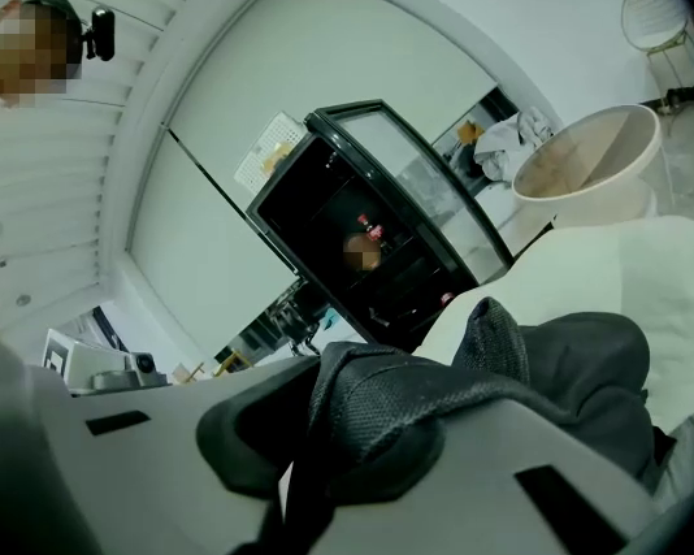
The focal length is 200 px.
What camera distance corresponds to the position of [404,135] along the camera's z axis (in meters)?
0.604

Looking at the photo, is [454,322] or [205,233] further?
[205,233]

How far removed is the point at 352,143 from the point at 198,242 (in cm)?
156.3

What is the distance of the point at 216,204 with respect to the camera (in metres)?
1.196

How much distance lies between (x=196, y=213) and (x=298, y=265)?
129.6 cm

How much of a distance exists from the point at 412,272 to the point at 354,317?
0.267m

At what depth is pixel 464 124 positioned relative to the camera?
3.377 feet

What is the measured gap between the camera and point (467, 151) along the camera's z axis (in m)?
1.096

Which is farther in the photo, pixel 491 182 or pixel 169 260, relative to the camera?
pixel 169 260

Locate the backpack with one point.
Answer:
[564,373]

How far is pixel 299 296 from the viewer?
4.746 feet

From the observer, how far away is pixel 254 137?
97.5 centimetres

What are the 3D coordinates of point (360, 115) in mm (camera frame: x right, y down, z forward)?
(55, -517, 510)

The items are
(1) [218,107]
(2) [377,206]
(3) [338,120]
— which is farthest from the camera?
(1) [218,107]

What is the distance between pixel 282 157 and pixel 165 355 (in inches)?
115.86

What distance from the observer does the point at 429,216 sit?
47.0cm

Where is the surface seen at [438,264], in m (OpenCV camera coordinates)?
(0.258, -0.033, 0.531)

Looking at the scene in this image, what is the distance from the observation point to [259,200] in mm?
563
